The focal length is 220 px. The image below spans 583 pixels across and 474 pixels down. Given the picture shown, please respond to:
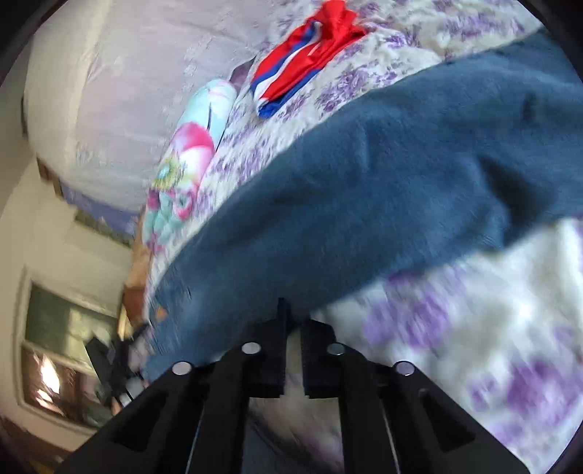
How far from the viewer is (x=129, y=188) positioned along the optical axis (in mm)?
869

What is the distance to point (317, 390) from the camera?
0.065m

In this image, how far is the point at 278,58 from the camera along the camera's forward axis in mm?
300

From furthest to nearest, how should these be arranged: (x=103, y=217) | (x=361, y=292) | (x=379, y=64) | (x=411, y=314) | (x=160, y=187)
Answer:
(x=103, y=217) > (x=160, y=187) > (x=379, y=64) > (x=361, y=292) > (x=411, y=314)

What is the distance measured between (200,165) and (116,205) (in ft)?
3.095

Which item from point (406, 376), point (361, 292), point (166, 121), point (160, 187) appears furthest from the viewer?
point (166, 121)

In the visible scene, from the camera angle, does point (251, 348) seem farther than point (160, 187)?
No

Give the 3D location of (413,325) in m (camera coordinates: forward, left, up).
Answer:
(0.079, -0.049, -0.032)

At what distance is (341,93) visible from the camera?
17.7cm

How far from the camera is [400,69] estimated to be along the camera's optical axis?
12.8 centimetres

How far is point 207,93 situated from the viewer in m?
0.495

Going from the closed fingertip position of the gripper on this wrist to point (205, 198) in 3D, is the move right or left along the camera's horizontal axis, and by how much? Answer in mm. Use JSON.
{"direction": "left", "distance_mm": 163}

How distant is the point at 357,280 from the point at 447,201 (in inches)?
2.23

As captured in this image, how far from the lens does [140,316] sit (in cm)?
64.6

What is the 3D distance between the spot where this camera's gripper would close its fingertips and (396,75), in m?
0.197

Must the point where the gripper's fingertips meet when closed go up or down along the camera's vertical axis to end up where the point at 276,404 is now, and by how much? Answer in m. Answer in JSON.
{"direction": "down", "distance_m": 0.060}

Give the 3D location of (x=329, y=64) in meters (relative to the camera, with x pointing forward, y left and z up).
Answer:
(0.225, -0.050, 0.248)

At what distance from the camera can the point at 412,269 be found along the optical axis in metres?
0.087

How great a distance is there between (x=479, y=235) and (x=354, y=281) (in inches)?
2.47

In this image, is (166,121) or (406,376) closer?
(406,376)

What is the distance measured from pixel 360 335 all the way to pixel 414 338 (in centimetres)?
2.7

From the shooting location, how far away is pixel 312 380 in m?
0.067

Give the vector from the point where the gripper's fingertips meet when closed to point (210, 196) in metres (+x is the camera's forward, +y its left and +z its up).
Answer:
(0.255, 0.151, 0.132)

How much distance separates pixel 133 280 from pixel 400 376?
873 mm

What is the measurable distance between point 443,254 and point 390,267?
2.6 centimetres

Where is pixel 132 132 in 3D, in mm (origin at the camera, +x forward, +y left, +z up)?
(619, 618, 446)

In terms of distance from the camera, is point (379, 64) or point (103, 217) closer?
point (379, 64)
